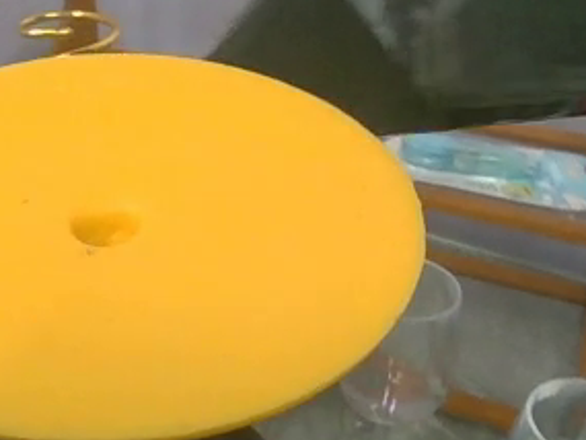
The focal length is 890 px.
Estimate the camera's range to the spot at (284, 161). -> around 11.6 centimeters
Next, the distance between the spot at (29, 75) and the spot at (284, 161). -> around 4.1 centimeters
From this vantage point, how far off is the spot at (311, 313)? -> around 9.5 centimeters
